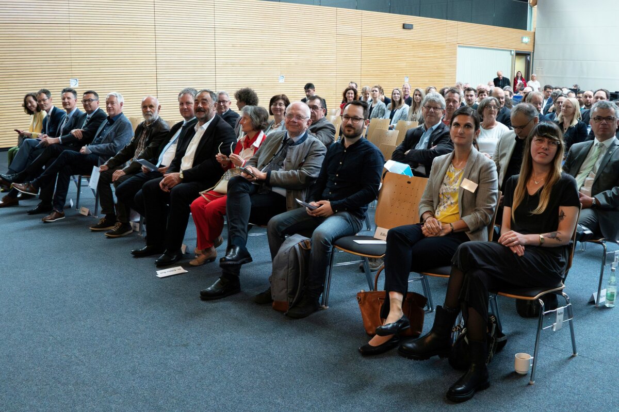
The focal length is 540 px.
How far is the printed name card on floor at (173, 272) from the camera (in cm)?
403.5
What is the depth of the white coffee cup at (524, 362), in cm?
250.0
